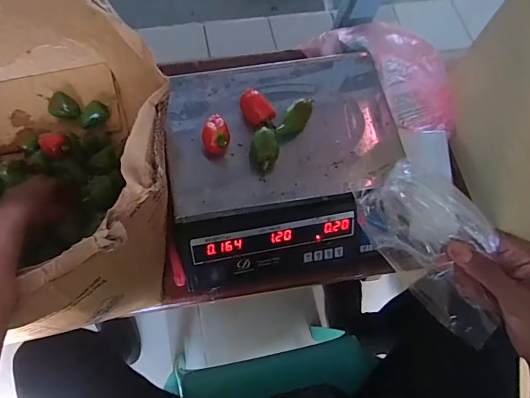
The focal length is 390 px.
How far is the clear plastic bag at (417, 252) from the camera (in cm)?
34.4
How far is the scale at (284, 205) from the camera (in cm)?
58.4
